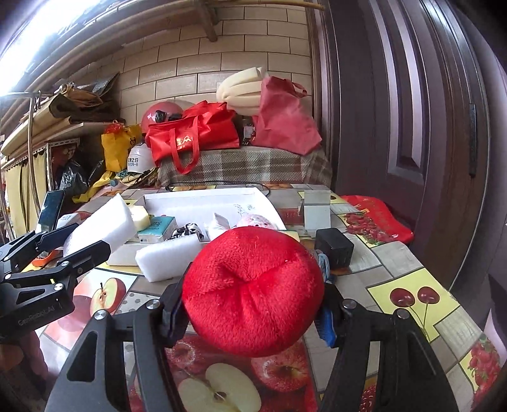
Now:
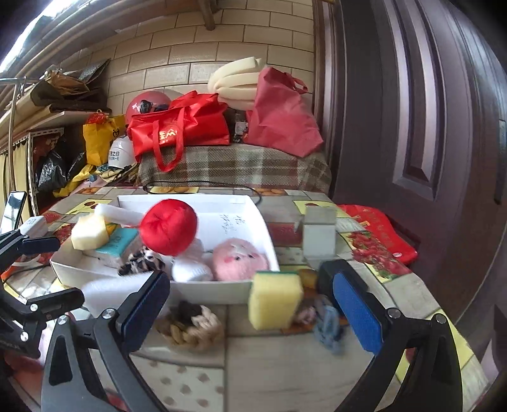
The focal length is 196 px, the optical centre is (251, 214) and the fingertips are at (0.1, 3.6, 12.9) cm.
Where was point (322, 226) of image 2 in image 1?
[318, 206]
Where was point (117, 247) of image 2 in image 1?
[159, 229]
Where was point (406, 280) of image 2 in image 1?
[392, 246]
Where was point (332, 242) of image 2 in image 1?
[328, 219]
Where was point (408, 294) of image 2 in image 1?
[393, 256]
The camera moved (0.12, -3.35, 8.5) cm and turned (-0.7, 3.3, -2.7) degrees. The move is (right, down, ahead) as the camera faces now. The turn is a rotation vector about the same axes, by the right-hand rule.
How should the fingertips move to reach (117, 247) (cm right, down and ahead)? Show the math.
In image 1: (159, 229)
Lens distortion: too large to triangulate
Estimated depth ≈ 21.5 cm
Right of the camera ≈ -17.9 cm
Down from the camera ≈ 4.4 cm
Offset = (right, down, depth) − fingertips = (-17.9, 4.4, 21.5) − (0.1, 3.6, 12.9) = (-18.0, 0.8, 8.6) cm
Would the fingertips close on that exact spot? no
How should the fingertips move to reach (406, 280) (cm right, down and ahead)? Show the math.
In image 1: (392, 246)
Lens distortion: too large to triangulate
Estimated depth ≈ 20.9 cm
Right of the camera ≈ 22.9 cm
Down from the camera ≈ 9.7 cm
Offset = (right, down, depth) − fingertips = (22.9, 9.7, 20.9) − (0.1, 3.6, 12.9) = (22.8, 6.1, 8.0) cm
Would the fingertips close on that exact spot? no
